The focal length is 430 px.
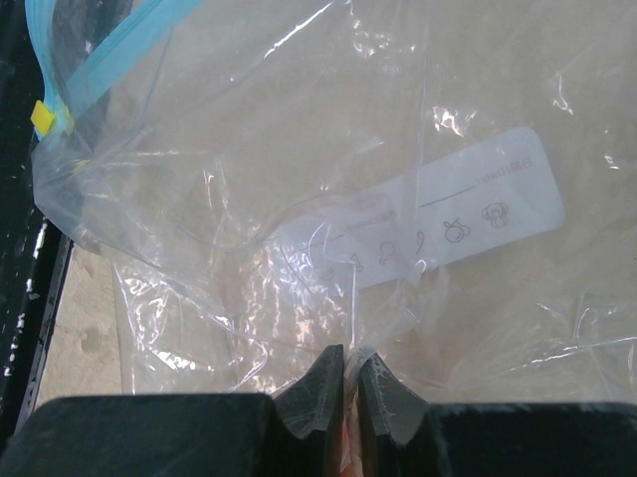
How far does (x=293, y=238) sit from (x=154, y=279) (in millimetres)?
73

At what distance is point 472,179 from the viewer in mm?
180

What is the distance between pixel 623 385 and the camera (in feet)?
0.528

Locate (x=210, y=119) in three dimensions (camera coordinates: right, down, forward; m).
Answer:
(-0.051, -0.057, 0.213)

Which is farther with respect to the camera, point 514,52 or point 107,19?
point 107,19

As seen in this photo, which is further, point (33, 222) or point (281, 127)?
point (33, 222)

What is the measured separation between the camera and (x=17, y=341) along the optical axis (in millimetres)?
237

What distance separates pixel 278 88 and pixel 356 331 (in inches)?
4.62

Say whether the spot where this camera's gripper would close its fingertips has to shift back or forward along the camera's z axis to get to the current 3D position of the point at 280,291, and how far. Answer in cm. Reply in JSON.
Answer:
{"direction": "forward", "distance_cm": 5.3}

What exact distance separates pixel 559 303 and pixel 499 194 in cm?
5.2

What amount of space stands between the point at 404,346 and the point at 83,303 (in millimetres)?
165

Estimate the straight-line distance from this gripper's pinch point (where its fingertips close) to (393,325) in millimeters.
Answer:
45

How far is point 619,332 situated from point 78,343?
254 mm

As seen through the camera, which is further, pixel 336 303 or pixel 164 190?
pixel 164 190

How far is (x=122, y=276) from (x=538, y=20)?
0.226 metres

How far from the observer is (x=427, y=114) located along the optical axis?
0.611 ft

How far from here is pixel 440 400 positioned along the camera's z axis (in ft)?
0.583

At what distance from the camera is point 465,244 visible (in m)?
0.179

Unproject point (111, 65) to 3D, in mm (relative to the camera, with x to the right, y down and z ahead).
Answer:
(-102, -86, 224)

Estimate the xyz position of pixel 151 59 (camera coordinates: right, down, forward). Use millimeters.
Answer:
(-83, -90, 224)

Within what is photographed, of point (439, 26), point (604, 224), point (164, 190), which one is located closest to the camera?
point (604, 224)

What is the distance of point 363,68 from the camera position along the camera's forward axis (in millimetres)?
195

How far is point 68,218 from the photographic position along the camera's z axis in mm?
229

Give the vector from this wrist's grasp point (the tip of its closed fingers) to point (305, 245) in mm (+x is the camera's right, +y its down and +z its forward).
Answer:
(-17, -34, 52)

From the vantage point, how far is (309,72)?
20.2cm

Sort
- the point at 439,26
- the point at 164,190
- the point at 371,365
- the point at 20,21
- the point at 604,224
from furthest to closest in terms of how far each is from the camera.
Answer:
the point at 20,21, the point at 164,190, the point at 439,26, the point at 604,224, the point at 371,365

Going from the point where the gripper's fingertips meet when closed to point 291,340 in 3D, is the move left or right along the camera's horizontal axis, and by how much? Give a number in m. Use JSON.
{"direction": "left", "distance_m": 0.023}
